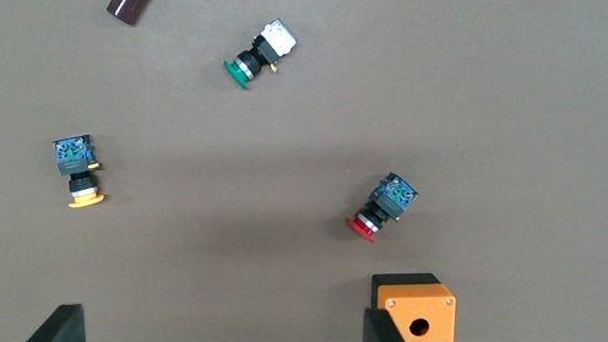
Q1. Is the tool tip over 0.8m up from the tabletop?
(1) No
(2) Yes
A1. (1) No

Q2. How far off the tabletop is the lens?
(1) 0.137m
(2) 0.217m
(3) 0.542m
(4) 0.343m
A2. (3) 0.542m

